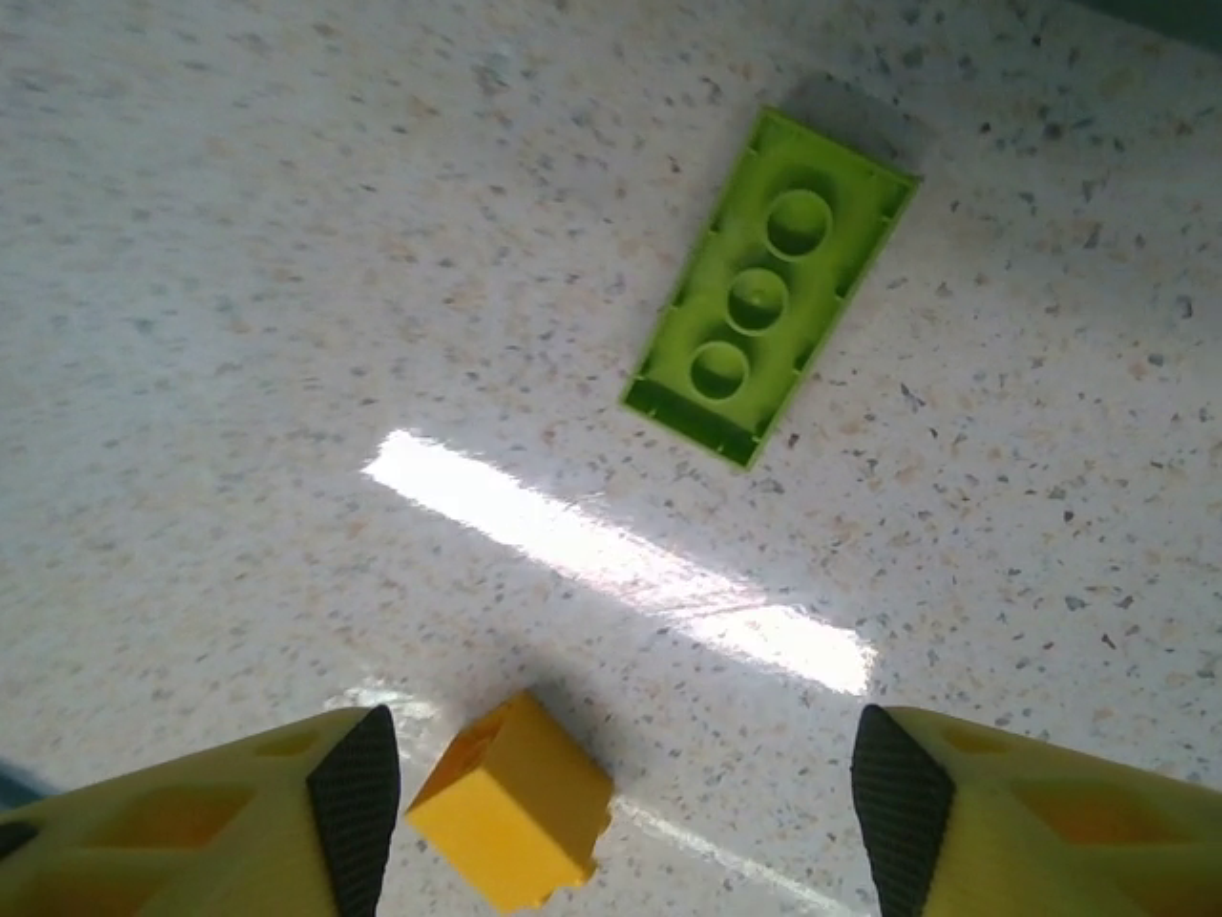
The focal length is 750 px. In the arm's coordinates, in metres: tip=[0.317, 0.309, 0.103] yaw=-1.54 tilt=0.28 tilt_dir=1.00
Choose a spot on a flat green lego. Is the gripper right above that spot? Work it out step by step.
Flat green lego: at (768, 287)
Going straight down, the gripper lands at: (708, 502)
Gap right in the image ~ 0.012 m
Gap up in the image ~ 0.050 m
Image right, in the arm's axes = (cos(yaw), sin(yaw)) = (cos(-1.54), sin(-1.54)) = (0.031, -1.000)
Image up, in the arm's axes = (-sin(yaw), cos(yaw)) = (1.000, 0.031)
Move = gap right * image right + gap up * image up = 0.012 * (0.031, -1.000) + 0.050 * (1.000, 0.031) = (0.050, -0.010) m
Target = tip + move = (0.317, 0.309) + (0.050, -0.010) = (0.367, 0.299) m
Distance to move = sqrt(0.050**2 + (-0.010)**2) = 0.051 m
Lined up (within 0.02 m)? 0.051 >= 0.02, so no
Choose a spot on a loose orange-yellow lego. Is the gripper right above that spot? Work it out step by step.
Loose orange-yellow lego: at (512, 805)
Going straight down, the gripper lands at: (708, 502)
Gap right in the image ~ -0.043 m
Gap up in the image ~ -0.071 m
Image right, in the arm's axes = (cos(yaw), sin(yaw)) = (cos(-1.54), sin(-1.54)) = (0.031, -1.000)
Image up, in the arm's axes = (-sin(yaw), cos(yaw)) = (1.000, 0.031)
Move = gap right * image right + gap up * image up = -0.043 * (0.031, -1.000) + (-0.071) * (1.000, 0.031) = (-0.072, 0.041) m
Target = tip + move = (0.317, 0.309) + (-0.072, 0.041) = (0.245, 0.350) m
Distance to move = sqrt((-0.072)**2 + 0.041**2) = 0.083 m
Lined up (within 0.02 m)? 0.083 >= 0.02, so no
